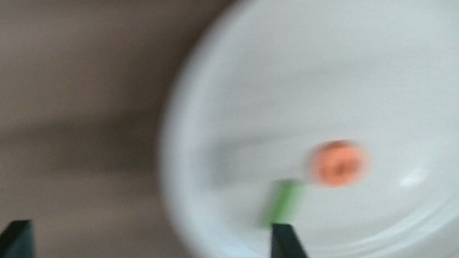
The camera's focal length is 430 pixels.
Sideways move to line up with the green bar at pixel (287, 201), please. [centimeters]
6.9 right
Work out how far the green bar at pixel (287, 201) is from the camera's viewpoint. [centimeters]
23.9
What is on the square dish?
The dish isn't square but has a curved, rounded rim, and it holds a small orange object and a small green one.
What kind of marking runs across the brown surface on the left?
Blurry darker streaks
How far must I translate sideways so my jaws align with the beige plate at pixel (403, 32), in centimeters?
12.0 right
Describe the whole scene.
A blurry view shows a round white dish on a brown surface, with a small orange round object and a small green elongated object in it. Dark gripper tips poke in along the bottom edge.
